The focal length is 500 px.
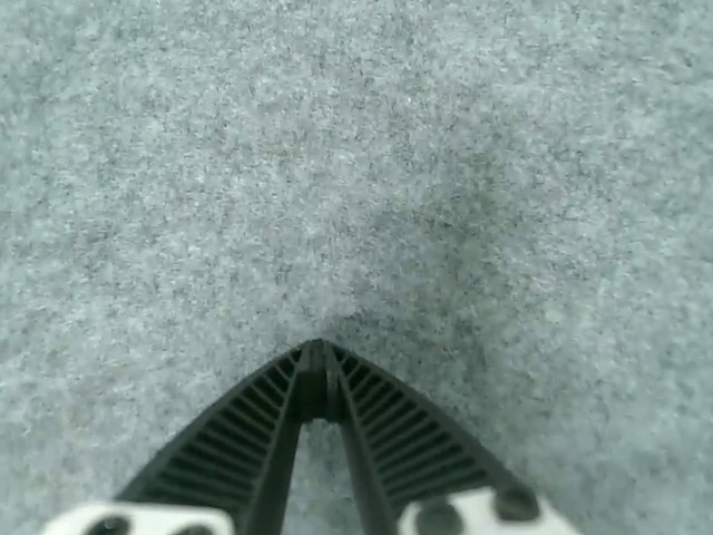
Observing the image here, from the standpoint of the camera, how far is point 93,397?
0.15 m

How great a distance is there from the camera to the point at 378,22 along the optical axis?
0.623 ft

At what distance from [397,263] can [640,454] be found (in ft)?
0.31

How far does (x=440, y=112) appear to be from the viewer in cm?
18.0

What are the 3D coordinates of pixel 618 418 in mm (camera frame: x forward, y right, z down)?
(156, 81, 46)

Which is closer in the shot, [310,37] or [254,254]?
[254,254]

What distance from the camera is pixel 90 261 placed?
15.7 cm

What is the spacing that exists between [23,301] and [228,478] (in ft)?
0.35

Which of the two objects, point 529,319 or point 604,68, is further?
point 604,68

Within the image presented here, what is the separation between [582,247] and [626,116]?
0.06 m

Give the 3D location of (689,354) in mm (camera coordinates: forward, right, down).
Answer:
(164, 108, 28)

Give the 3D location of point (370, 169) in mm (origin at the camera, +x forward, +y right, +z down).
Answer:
(172, 5, -34)

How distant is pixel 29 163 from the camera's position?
0.16m

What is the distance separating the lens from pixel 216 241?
162 millimetres

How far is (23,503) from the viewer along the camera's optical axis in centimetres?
13.7

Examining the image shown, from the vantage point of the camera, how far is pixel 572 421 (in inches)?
6.09

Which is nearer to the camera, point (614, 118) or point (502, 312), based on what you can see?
point (502, 312)

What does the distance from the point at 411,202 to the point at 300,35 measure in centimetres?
7.6

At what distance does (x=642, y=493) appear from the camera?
15.0cm

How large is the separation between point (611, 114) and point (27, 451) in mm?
220

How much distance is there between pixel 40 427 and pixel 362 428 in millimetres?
103
